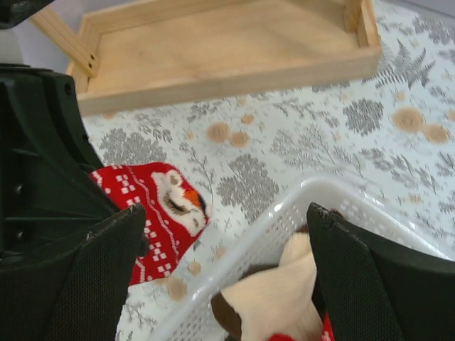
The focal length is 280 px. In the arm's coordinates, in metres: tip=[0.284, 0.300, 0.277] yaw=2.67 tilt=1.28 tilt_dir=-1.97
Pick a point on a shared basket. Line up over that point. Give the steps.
Shared basket: at (192, 323)
Spot straight below the gripper: (272, 254)
Error right in the picture ≈ -0.091 m
Error up in the picture ≈ -0.075 m
Picture right, in the arm's axes = (cos(yaw), sin(yaw)) = (cos(2.67), sin(2.67)) = (-0.891, 0.454)
Picture up, in the arm's axes = (-sin(yaw), cos(yaw)) = (-0.454, -0.891)
Move = error right × picture right + error up × picture up = -0.091 × (-0.891, 0.454) + (-0.075) × (-0.454, -0.891) = (0.115, 0.026) m
New position = tip + move = (0.284, 0.300) + (0.115, 0.026) = (0.399, 0.326) m
Distance to move = √(0.115² + 0.026²) = 0.118 m
Lined up already (within 0.02 m)? 0.118 ≥ 0.02, so no
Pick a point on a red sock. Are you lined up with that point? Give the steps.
Red sock: at (175, 209)
Spot straight below the gripper: (272, 254)
Error right in the picture ≈ -0.041 m
Error up in the picture ≈ 0.010 m
Picture right, in the arm's axes = (cos(yaw), sin(yaw)) = (cos(2.67), sin(2.67)) = (-0.891, 0.454)
Picture up, in the arm's axes = (-sin(yaw), cos(yaw)) = (-0.454, -0.891)
Move = error right × picture right + error up × picture up = -0.041 × (-0.891, 0.454) + 0.010 × (-0.454, -0.891) = (0.032, -0.028) m
New position = tip + move = (0.284, 0.300) + (0.032, -0.028) = (0.316, 0.272) m
Distance to move = √(0.032² + (-0.028)²) = 0.043 m
Lined up (within 0.02 m)? 0.043 ≥ 0.02, so no
